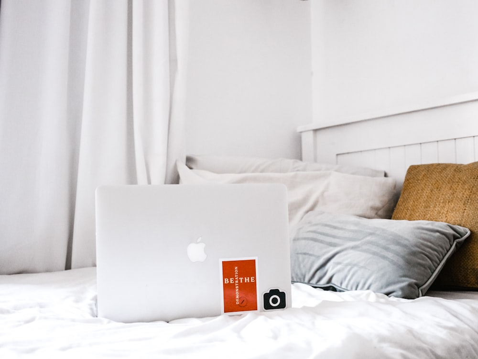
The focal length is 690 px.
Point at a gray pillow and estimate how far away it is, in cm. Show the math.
Location: (371, 253)
Edges: (290, 252), (452, 252)
Span in the image = 452 − 290 = 162 px
Physical span ≈ 36.1 cm
Depth = focal length × physical span ÷ span in the image = 690 × 36.1 ÷ 162 = 153.8 cm
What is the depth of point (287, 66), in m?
2.576
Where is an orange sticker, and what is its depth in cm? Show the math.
Location: (239, 285)
Edges: (239, 259), (240, 311)
Span in the image = √((240 − 239)² + (311 − 259)²) = 52 px
Physical span ≈ 9.5 cm
Depth = focal length × physical span ÷ span in the image = 690 × 9.5 ÷ 52 = 126.1 cm
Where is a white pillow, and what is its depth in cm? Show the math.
Location: (314, 190)
Edges: (180, 174), (394, 199)
Span in the image = √((394 − 180)² + (199 − 174)²) = 215 px
Physical span ≈ 61.4 cm
Depth = focal length × physical span ÷ span in the image = 690 × 61.4 ÷ 215 = 197.1 cm
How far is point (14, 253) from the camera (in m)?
1.828
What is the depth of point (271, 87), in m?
2.526
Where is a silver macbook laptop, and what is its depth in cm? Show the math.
Location: (190, 250)
Edges: (97, 256), (288, 246)
Span in the image = √((288 − 97)² + (256 − 246)²) = 191 px
Physical span ≈ 35.1 cm
Depth = focal length × physical span ÷ span in the image = 690 × 35.1 ÷ 191 = 126.8 cm
